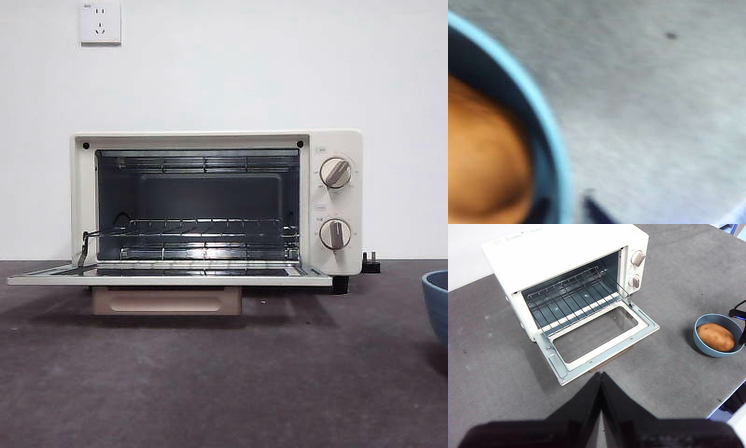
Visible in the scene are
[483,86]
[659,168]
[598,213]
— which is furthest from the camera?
[659,168]

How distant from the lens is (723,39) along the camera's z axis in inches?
6.35

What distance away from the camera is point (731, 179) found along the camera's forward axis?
176 millimetres

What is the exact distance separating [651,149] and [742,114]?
1.52 inches

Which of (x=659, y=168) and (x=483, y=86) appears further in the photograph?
(x=659, y=168)

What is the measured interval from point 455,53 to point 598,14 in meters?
0.056

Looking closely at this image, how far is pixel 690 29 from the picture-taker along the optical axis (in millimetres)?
161

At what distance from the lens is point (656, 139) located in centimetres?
17.4

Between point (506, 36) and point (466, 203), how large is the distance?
0.073m

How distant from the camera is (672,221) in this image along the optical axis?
0.183 m

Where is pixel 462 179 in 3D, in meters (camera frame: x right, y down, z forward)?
(-0.041, 0.021, 0.124)

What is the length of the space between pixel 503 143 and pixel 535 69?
0.046 metres

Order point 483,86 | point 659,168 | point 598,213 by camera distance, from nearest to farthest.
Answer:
point 598,213 < point 483,86 < point 659,168

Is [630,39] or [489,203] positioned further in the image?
[630,39]

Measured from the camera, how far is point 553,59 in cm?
16.8

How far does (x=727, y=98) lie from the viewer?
0.549 feet

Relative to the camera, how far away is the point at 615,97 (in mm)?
170

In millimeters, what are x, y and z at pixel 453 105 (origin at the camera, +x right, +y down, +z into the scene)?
(-46, -2, 130)

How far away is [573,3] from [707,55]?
5.6 cm

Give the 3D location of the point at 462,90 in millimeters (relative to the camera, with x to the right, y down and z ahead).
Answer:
(-46, -7, 137)

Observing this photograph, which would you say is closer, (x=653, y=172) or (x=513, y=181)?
(x=513, y=181)

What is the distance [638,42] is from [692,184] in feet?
0.213

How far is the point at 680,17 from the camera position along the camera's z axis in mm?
160
